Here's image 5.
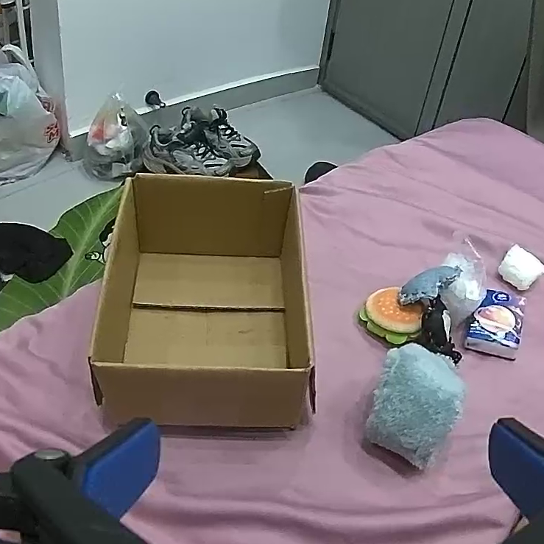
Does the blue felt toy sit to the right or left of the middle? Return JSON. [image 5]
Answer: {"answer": "right"}
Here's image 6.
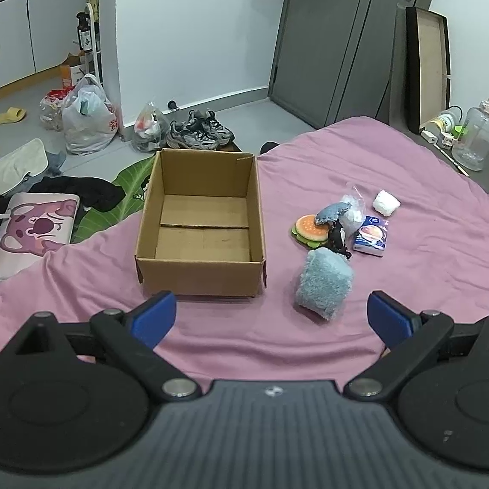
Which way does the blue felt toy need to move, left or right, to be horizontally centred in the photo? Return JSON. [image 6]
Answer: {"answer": "left"}
